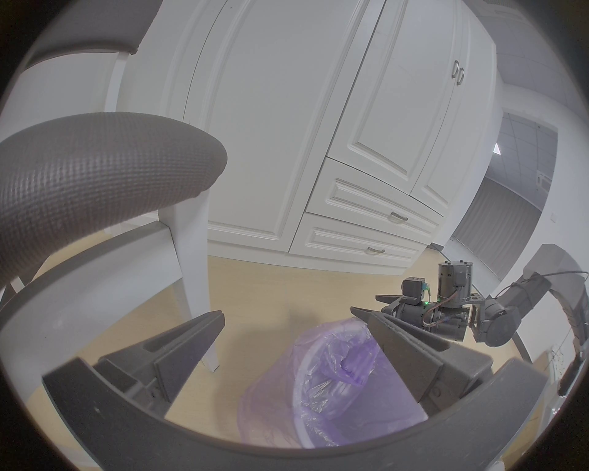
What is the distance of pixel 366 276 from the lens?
2.549ft

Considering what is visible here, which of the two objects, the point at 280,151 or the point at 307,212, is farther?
the point at 307,212

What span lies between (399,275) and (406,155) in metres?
0.743

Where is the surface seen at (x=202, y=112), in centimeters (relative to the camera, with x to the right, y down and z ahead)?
(-22.9, -30.9, 30.0)

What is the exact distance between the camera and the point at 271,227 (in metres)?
0.532

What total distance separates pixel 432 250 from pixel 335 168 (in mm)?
2163

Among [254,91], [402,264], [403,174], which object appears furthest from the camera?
[402,264]

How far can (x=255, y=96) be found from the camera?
0.304 m

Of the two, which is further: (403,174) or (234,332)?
(403,174)

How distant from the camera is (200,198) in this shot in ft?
0.277

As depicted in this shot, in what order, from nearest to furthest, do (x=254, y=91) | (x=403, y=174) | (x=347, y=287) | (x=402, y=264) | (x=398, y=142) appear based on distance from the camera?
(x=254, y=91) < (x=398, y=142) < (x=403, y=174) < (x=347, y=287) < (x=402, y=264)

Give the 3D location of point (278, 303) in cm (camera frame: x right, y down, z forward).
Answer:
(-5.1, 22.5, 50.3)

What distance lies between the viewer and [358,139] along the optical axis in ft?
1.321

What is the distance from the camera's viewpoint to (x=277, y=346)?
14.99 inches

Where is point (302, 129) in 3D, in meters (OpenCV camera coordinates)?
(0.022, -0.280, 0.371)

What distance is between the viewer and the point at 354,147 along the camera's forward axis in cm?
41.6

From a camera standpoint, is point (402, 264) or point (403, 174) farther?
point (402, 264)

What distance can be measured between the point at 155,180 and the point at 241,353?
0.439 m

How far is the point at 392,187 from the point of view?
50.5cm

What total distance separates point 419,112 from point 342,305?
759 mm

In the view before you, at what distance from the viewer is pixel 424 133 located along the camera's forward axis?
0.404 m

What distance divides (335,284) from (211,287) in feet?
1.609

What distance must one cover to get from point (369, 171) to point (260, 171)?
1.124 ft
